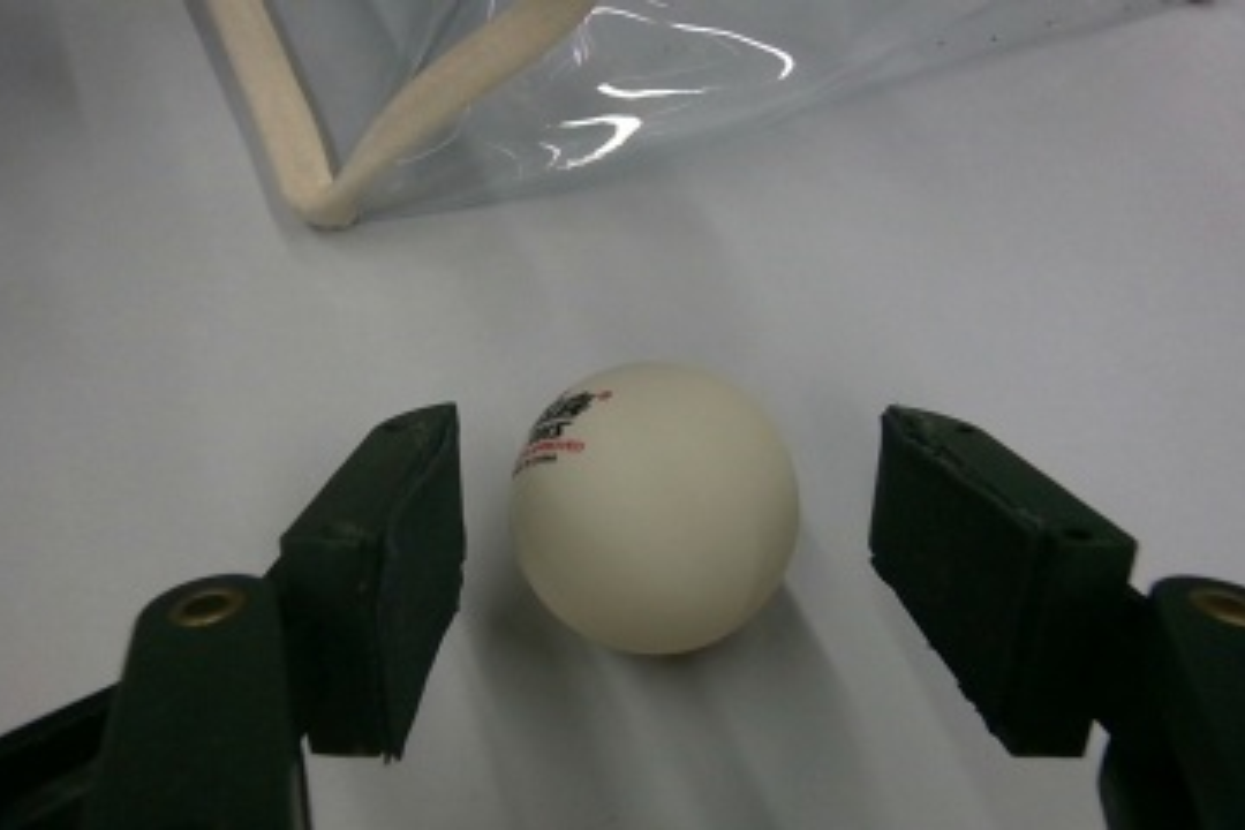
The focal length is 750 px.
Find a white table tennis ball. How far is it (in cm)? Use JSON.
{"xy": [651, 475], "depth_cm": 8.8}
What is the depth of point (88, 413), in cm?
12.5
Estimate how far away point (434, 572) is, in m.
0.080
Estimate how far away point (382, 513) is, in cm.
6.8
